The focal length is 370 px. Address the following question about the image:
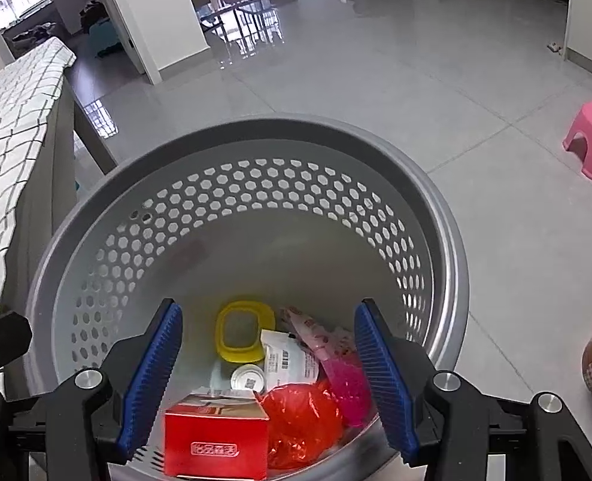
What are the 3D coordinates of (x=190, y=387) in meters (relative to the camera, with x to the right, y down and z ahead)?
(-0.111, 0.160, 0.365)

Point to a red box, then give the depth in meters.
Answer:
[216,441], 0.151 meters

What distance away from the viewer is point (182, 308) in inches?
13.80

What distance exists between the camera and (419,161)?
1.22 m

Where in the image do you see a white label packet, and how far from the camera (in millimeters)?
(287,358), 380 millimeters

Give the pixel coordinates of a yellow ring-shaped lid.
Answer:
[242, 332]

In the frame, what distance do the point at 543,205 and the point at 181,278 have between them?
114.8cm

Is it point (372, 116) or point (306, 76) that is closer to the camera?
point (372, 116)

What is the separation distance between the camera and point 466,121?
1.32 metres

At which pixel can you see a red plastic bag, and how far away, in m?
(302,417), 0.292 m

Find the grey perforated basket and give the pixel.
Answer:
[386, 199]

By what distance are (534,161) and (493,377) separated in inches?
32.32

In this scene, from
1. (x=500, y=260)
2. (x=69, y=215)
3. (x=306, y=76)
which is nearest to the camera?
(x=69, y=215)

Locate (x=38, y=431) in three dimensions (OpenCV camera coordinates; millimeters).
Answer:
(-55, 43, 57)

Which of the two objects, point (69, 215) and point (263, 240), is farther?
point (263, 240)

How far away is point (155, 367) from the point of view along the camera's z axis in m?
0.09

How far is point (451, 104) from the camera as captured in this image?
1.40 meters

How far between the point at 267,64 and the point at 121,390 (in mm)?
2117

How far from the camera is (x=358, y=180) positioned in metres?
0.25

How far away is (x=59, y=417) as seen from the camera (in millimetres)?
58

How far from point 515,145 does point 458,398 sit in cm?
143.0

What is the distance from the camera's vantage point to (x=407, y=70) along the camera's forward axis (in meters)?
1.62
